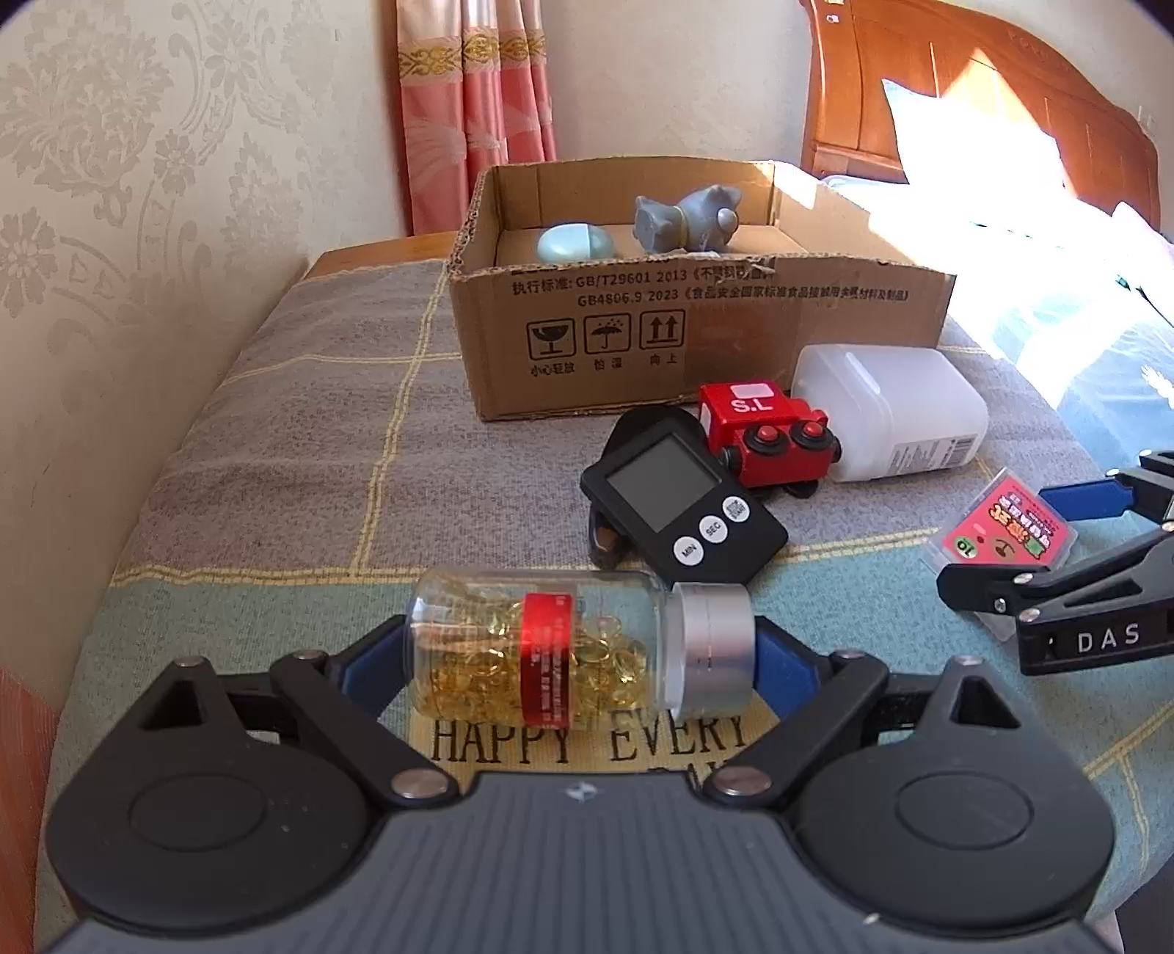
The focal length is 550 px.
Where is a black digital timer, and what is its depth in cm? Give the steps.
Pixel: (658, 488)
Endpoints: (624, 444), (748, 581)
Size in the image = √((748 − 624)² + (581 − 444)²) = 185 px
Real size ≈ 6.8 cm
Distance from the camera = focal length × real size ÷ size in the image = 550 × 6.8 ÷ 185 = 20.2 cm
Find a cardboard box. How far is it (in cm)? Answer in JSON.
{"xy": [585, 336], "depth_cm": 22.9}
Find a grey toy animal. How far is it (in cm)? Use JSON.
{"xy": [703, 223], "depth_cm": 32.5}
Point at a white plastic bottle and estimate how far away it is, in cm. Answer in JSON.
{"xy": [902, 412], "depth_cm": 20.1}
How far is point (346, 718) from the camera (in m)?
0.073
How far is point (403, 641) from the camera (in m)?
0.127
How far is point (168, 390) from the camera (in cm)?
25.3
